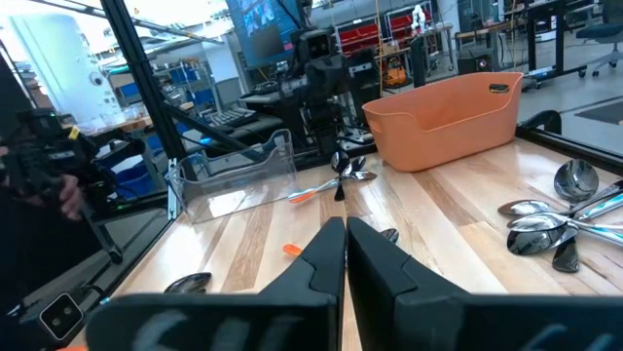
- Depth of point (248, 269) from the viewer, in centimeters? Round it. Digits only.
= 42
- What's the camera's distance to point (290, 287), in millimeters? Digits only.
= 61
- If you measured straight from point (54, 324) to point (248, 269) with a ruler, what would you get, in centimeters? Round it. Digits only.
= 25
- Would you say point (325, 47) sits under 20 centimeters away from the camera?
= no
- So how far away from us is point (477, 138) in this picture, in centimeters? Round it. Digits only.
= 58
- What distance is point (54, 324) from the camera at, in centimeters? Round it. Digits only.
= 39
